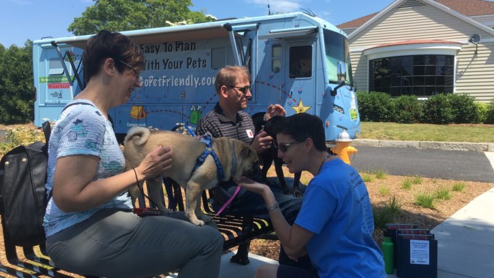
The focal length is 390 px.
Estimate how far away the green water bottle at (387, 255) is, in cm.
340.0
